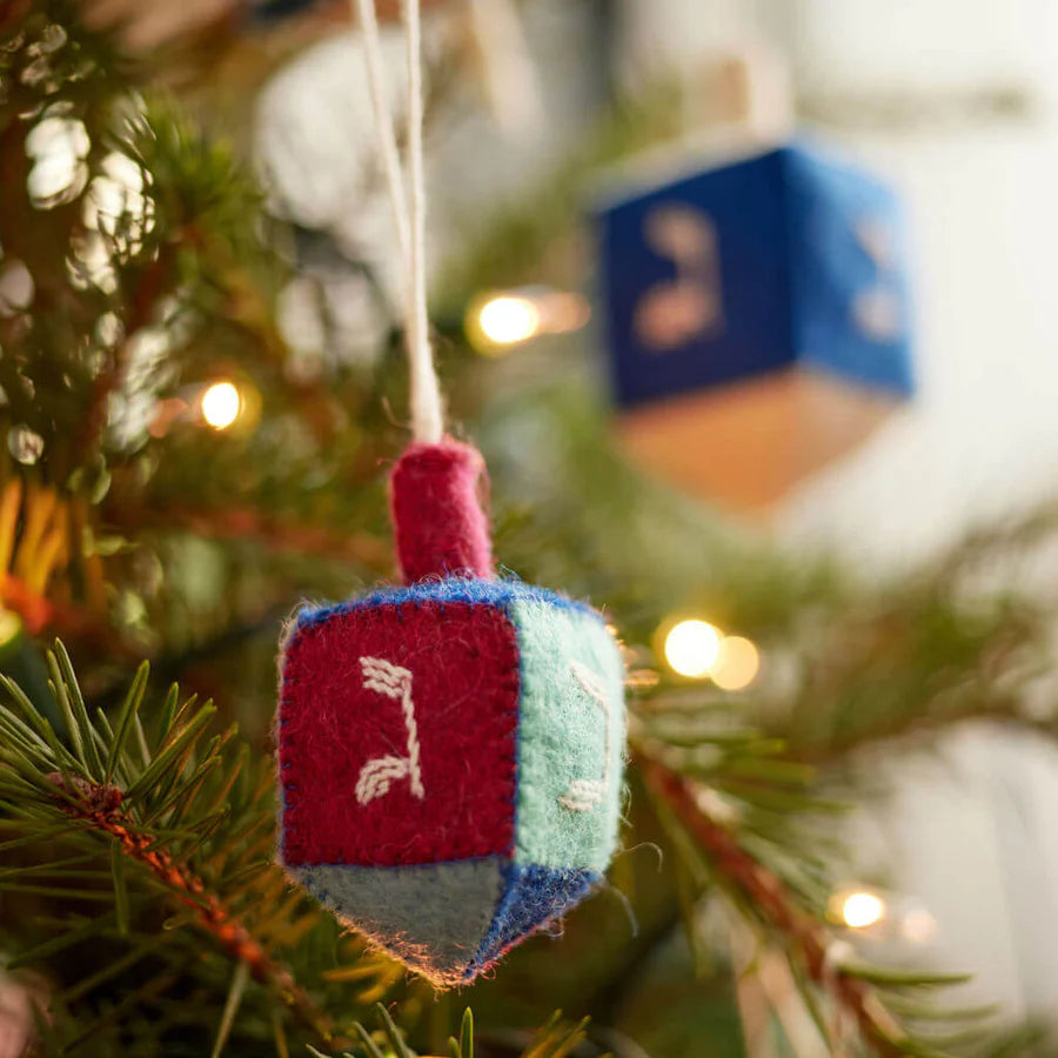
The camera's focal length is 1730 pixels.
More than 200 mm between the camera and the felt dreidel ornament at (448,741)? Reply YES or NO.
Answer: YES
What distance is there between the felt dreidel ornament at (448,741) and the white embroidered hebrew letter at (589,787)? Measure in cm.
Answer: My estimate is 2.8 cm.
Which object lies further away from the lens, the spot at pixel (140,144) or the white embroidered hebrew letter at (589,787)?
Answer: That's the spot at pixel (140,144).
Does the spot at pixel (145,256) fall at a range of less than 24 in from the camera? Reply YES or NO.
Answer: YES
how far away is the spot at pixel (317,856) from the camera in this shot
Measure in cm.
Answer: Roughly 27.6 cm.
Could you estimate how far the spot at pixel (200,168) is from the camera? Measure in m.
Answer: Roughly 0.342 m from the viewpoint.
